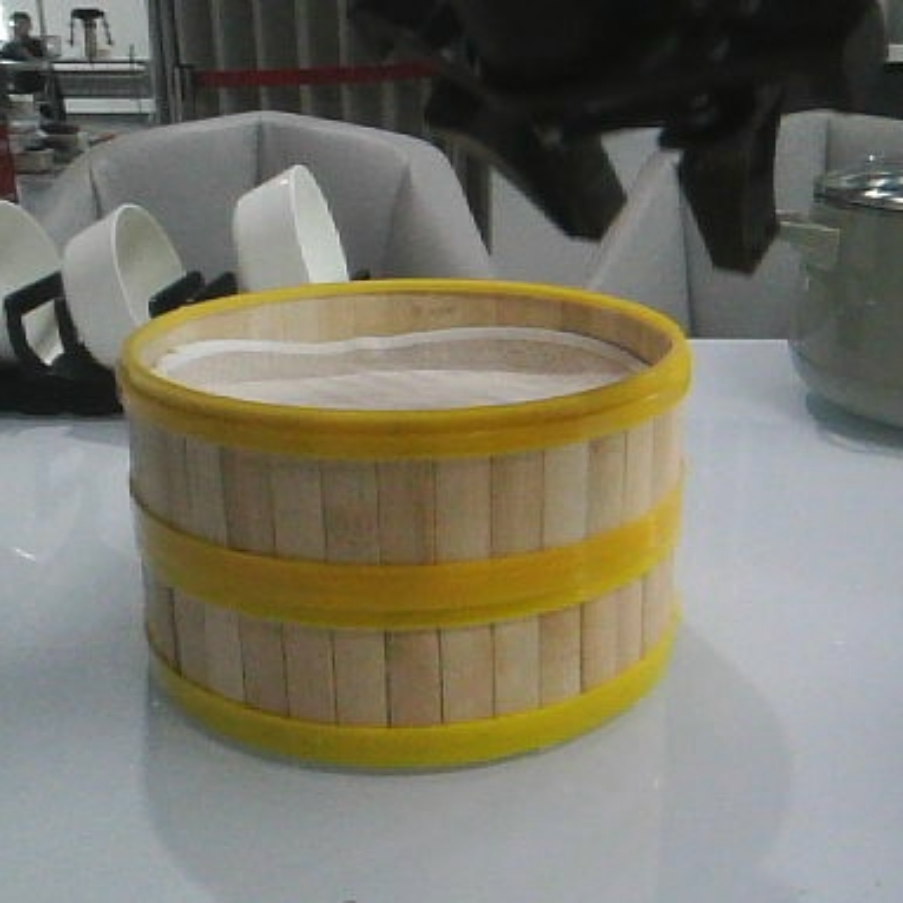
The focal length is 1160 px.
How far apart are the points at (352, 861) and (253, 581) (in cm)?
9.6
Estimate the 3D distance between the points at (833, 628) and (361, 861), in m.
0.24
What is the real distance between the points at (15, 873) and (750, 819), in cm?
23.4
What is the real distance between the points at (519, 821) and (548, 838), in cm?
1.3
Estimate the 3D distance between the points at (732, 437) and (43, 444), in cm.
43.8
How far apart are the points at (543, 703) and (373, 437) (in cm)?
11.4
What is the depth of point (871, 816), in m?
0.38
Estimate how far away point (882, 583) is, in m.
0.54
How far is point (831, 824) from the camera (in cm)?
37.9
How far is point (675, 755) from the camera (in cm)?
41.5
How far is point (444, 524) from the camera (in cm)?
36.7
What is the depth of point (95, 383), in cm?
76.4
